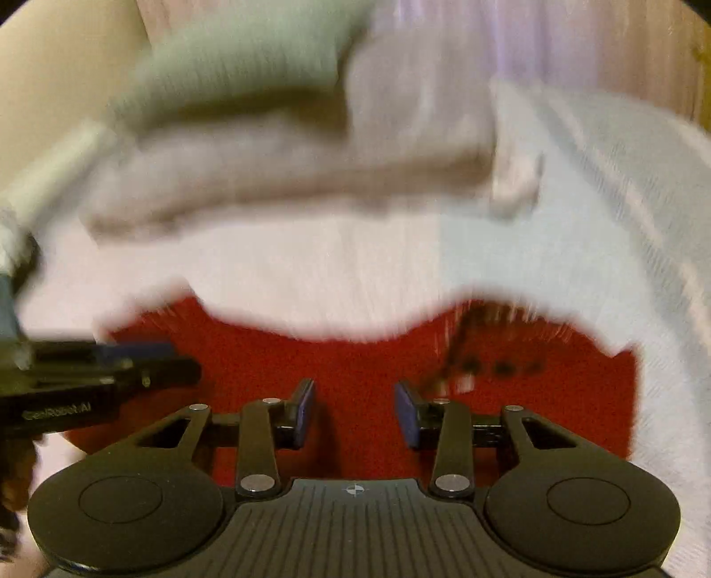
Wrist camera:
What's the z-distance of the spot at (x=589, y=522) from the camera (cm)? 3.9cm.
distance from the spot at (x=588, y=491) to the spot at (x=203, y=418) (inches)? 3.8in.
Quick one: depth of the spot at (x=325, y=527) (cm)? 4.8cm.
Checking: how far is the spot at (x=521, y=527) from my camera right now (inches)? 1.7in.
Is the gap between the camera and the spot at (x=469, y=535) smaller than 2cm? Nope.
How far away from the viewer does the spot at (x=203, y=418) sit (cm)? 8.3cm.
